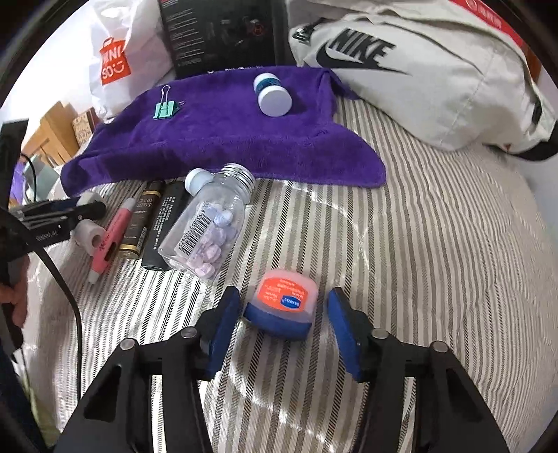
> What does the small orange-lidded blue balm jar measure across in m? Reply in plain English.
From the image, the width of the small orange-lidded blue balm jar is estimated at 0.033 m.
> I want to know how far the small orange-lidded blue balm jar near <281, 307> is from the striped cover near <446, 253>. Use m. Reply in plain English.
The Euclidean distance from the small orange-lidded blue balm jar near <281, 307> to the striped cover near <446, 253> measures 0.129 m.
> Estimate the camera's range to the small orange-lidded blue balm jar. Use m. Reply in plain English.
From the look of it, the small orange-lidded blue balm jar is 0.102 m from the camera.
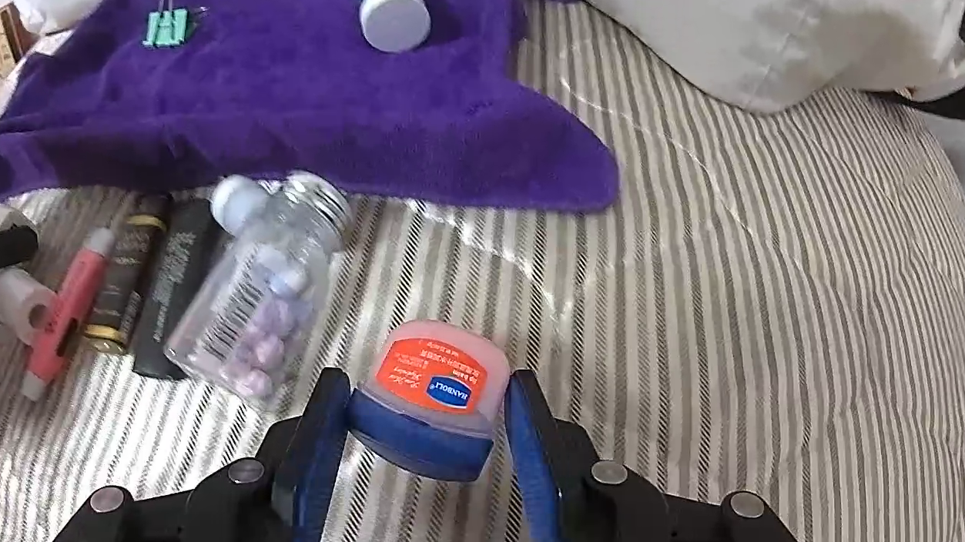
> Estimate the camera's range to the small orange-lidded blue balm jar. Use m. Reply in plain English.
From the look of it, the small orange-lidded blue balm jar is 0.102 m from the camera.
